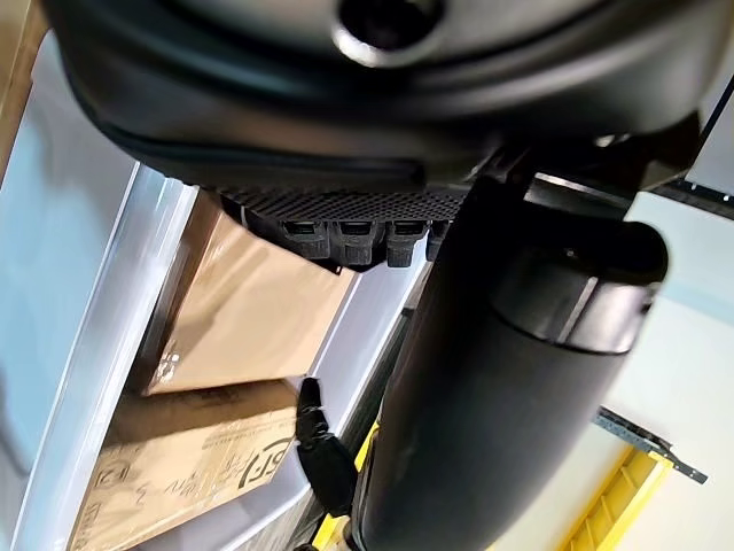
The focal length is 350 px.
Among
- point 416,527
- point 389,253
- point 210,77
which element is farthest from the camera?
point 389,253

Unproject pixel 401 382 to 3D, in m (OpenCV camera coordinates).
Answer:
(0.004, 0.019, 0.070)

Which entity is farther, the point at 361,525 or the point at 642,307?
the point at 361,525

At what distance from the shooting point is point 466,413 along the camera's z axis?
61 mm

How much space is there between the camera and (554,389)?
0.055 meters

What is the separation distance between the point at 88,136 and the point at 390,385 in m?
0.242

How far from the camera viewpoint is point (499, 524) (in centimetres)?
7.1

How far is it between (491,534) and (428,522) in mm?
13

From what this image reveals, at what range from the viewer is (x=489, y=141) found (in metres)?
0.050

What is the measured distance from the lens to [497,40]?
0.039m

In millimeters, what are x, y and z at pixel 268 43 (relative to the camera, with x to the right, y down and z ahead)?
(-13, -29, 41)

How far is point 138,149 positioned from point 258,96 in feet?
0.092

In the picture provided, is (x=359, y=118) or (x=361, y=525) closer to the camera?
(x=359, y=118)

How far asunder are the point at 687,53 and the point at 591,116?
0.011m

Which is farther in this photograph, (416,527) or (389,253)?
(389,253)

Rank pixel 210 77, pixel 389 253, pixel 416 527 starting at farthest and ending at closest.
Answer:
pixel 389 253, pixel 416 527, pixel 210 77

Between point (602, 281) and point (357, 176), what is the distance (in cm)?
4.0

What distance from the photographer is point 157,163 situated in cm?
6.1

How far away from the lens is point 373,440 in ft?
0.276

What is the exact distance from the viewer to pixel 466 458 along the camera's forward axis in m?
0.064

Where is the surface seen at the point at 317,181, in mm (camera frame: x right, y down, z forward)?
(-12, -19, 60)

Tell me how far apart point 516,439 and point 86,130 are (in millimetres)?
271

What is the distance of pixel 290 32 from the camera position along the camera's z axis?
4.0 centimetres
